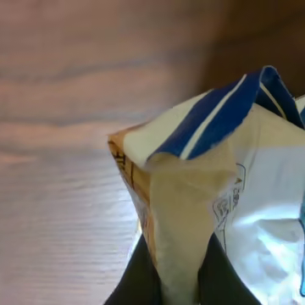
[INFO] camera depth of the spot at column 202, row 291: 6.0 cm
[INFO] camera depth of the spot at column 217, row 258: 7.0 cm
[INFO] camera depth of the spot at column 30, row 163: 17.4 cm
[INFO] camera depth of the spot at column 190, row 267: 6.7 cm
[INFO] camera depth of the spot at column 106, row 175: 16.3 cm
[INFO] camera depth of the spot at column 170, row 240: 6.6 cm
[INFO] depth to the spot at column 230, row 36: 12.5 cm
